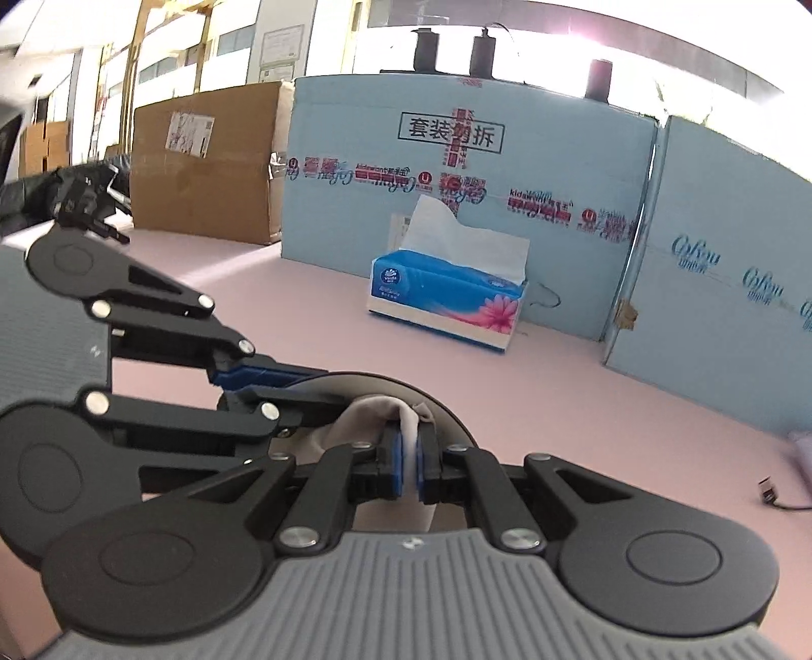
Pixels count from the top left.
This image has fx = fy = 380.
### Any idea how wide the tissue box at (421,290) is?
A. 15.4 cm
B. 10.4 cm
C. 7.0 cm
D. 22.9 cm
C

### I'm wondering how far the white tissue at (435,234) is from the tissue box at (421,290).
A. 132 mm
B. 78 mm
B

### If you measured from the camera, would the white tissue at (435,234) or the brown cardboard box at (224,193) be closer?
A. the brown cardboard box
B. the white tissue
B

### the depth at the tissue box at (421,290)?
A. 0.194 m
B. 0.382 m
B

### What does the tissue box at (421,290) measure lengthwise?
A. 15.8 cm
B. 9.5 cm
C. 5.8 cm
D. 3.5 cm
A

